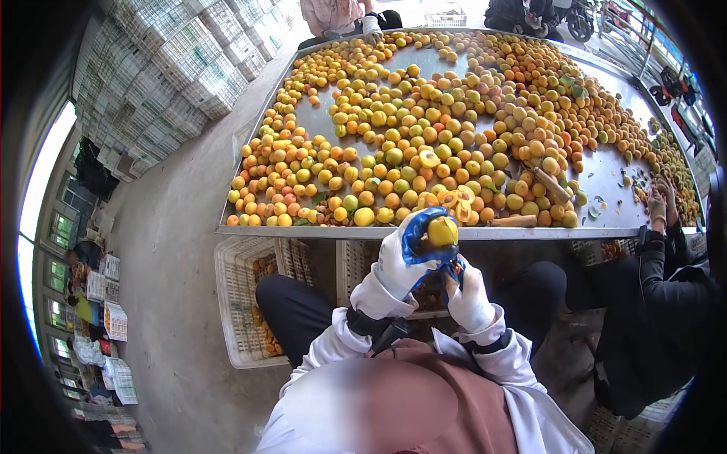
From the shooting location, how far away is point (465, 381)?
268 millimetres

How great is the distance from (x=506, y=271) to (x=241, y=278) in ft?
3.624

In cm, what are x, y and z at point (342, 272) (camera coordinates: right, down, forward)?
(-9.0, 13.8, 68.0)

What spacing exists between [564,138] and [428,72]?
543 mm

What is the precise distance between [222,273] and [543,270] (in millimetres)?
1067

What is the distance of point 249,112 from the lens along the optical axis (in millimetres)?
1475

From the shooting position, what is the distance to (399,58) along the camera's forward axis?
811 millimetres

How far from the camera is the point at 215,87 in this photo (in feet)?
4.677

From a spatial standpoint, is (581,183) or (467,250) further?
(467,250)

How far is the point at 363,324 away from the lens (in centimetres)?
32.9

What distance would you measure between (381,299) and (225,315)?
2.511ft

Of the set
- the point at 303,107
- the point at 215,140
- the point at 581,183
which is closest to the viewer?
the point at 581,183

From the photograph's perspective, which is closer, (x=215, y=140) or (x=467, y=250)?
(x=467, y=250)

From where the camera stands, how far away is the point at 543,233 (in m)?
0.398

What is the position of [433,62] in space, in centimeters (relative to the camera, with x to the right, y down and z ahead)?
(24.4, -65.4, 73.3)

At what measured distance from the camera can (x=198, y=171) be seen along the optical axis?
1.487 meters

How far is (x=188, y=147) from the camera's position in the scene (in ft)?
5.838

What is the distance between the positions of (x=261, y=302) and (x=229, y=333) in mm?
451

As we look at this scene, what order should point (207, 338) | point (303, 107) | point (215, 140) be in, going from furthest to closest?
point (215, 140) → point (207, 338) → point (303, 107)

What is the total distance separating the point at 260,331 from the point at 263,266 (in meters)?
0.314

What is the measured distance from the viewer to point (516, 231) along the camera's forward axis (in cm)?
42.1

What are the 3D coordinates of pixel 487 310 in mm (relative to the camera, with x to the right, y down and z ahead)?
(180, 132, 315)
